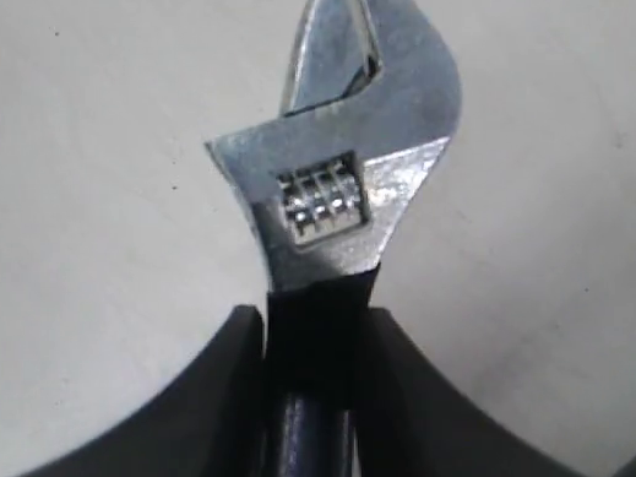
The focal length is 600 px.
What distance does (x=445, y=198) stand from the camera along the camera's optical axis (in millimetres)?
195

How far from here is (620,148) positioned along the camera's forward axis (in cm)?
19.6

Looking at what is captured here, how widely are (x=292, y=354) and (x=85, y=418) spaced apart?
0.388 feet

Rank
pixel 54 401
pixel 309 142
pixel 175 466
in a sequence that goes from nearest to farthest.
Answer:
pixel 175 466 < pixel 309 142 < pixel 54 401

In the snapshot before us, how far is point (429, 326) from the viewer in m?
0.192

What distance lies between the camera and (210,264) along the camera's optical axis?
0.194m

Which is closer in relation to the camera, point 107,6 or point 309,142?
point 309,142

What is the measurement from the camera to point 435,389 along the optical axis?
0.087 metres

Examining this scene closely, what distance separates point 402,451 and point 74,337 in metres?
0.149

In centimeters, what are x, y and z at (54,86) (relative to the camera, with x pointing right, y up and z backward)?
(-9.0, 5.2, -20.2)

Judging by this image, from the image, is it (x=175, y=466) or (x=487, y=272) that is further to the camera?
(x=487, y=272)

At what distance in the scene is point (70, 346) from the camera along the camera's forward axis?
0.192m

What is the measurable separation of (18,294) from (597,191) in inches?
7.38

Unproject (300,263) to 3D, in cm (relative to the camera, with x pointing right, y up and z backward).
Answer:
(-0.3, -0.4, -10.5)

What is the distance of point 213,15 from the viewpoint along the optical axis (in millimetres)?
203

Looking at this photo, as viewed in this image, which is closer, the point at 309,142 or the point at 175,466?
the point at 175,466

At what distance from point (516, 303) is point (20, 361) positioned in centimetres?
15.7

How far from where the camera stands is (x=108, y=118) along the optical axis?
0.200 meters

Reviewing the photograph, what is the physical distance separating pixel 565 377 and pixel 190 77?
0.152 m

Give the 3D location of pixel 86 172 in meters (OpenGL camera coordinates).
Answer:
(-0.077, 0.022, -0.198)

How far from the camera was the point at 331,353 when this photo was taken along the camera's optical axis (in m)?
0.101

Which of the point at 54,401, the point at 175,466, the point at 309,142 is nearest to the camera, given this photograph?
the point at 175,466
